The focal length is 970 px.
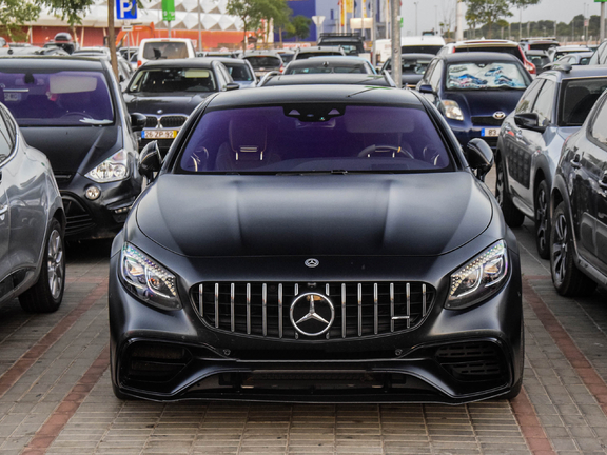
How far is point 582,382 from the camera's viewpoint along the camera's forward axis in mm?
5193

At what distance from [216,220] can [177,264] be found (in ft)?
1.44

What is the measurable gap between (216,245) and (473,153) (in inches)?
87.4

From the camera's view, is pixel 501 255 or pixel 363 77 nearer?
pixel 501 255

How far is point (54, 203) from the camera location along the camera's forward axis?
23.1ft

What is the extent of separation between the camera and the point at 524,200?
9.22 meters

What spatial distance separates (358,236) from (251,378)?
0.81 meters

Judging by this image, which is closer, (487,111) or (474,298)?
(474,298)

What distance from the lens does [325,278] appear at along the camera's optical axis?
4176 mm

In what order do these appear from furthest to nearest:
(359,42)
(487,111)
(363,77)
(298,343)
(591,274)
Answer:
(359,42) → (487,111) → (363,77) → (591,274) → (298,343)

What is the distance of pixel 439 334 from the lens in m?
4.18

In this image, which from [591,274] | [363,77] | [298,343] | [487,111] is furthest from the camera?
[487,111]

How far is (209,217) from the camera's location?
4.71 meters

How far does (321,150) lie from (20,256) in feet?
6.82

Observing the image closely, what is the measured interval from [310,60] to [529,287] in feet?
37.8

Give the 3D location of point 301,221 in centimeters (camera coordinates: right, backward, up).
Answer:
(-1, -463, 3)

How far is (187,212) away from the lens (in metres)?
4.80

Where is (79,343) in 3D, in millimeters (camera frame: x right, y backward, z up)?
(-1409, -6112, -732)

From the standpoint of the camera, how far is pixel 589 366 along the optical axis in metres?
5.51

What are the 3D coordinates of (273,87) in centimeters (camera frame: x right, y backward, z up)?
(-20, -650, 93)

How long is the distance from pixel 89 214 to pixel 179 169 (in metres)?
3.32

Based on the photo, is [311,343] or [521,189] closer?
[311,343]

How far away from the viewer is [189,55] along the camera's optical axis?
95.6 feet
